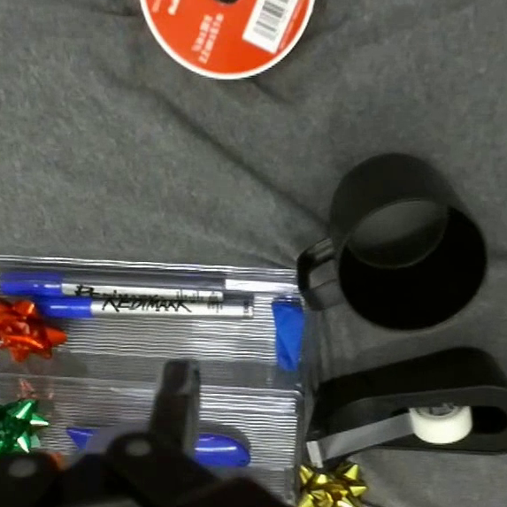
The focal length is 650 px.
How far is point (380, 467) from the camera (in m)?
0.550
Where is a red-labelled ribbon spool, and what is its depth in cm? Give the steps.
Pixel: (211, 40)
Edges: (154, 38), (300, 38)
Apparent span = 300 - 154 = 146 px
True span ~ 8.4 cm
Distance = focal length * true span / apparent span = 650 * 8.4 / 146 = 37.4 cm
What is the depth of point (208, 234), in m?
0.455
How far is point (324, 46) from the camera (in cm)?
38.9
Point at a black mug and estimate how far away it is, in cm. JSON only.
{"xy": [402, 238], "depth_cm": 41.2}
